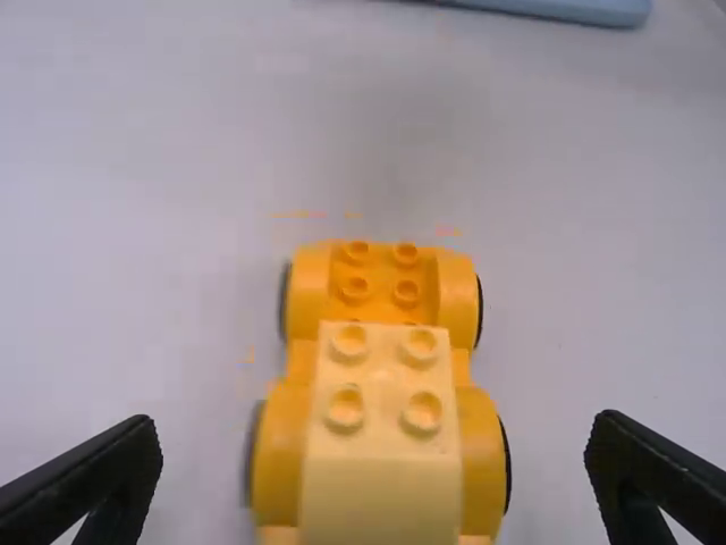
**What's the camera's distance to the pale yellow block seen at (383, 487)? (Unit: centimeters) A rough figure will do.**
9

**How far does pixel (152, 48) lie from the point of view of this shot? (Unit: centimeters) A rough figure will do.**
30

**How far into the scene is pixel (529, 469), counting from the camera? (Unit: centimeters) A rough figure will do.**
13

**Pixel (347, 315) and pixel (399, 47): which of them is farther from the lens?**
pixel (399, 47)

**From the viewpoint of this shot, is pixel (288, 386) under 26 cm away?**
Yes

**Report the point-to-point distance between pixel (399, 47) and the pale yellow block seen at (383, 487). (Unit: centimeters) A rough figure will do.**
32

